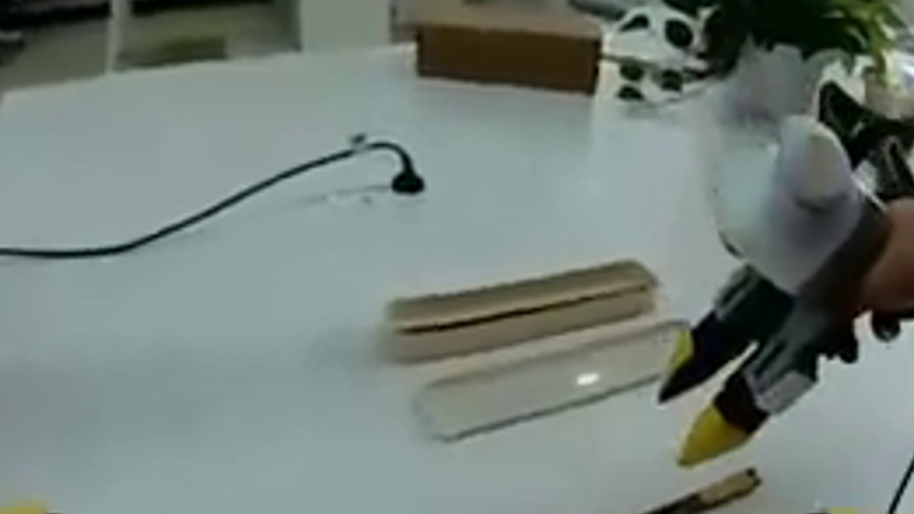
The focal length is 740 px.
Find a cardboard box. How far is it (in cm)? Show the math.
Pixel: (488, 47)
Opposite edges: (417, 36), (598, 54)
Apparent size = sqrt((598 - 417)^2 + (54 - 36)^2) = 182 px
Physical size ≈ 29.4 cm
Distance = focal length * physical size / apparent size = 740 * 29.4 / 182 = 119.5 cm
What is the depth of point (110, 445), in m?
0.45
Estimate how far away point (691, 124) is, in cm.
106.6
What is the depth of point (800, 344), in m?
0.35
